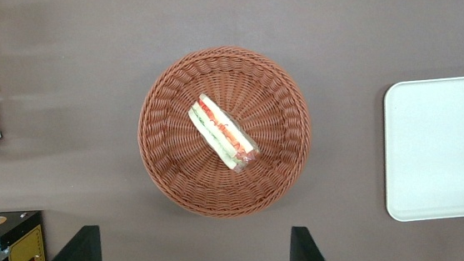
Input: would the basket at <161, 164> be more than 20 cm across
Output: Yes
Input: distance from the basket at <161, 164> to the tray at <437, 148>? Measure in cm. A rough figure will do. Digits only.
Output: 52
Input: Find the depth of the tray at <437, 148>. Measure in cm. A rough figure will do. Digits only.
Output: 60
